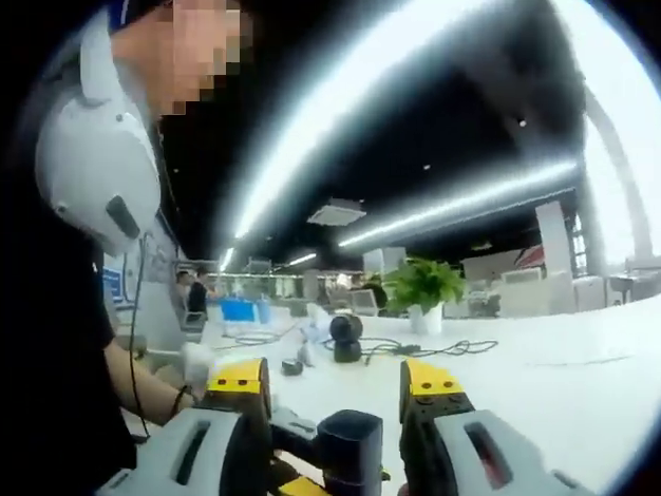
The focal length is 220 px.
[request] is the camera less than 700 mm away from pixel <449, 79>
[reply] No.
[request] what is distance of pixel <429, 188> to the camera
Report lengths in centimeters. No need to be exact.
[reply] Roughly 327 cm.
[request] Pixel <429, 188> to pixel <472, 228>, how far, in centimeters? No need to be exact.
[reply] Roughly 176 cm.
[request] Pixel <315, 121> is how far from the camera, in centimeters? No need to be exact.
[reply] Roughly 203 cm.
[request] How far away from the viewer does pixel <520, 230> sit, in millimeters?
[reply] Roughly 3531 mm.
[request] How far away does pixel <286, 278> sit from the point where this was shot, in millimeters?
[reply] Roughly 5528 mm.
